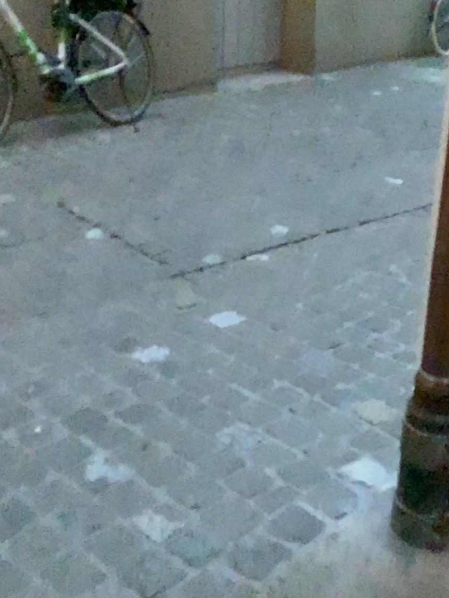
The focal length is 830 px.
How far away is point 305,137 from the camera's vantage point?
4903 mm

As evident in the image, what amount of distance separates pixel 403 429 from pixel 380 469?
0.28m

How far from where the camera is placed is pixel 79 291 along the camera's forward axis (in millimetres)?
2834

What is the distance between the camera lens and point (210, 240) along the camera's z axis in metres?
3.33

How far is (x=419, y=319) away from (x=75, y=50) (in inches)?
119

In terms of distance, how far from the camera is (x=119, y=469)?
188cm

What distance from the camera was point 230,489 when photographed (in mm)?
1818

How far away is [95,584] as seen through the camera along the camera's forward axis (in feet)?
5.12

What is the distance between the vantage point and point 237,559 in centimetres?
162

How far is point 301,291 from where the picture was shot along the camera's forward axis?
2874 millimetres

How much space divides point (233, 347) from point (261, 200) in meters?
1.48

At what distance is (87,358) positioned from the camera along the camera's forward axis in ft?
7.83

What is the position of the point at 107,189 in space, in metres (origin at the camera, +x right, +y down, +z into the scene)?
(-0.53, -0.51, 3.82)

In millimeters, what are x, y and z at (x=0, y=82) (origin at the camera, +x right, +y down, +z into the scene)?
(-1255, -1220, 4706)

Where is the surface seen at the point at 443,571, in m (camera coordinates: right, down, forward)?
(0.42, 0.53, 1.59)
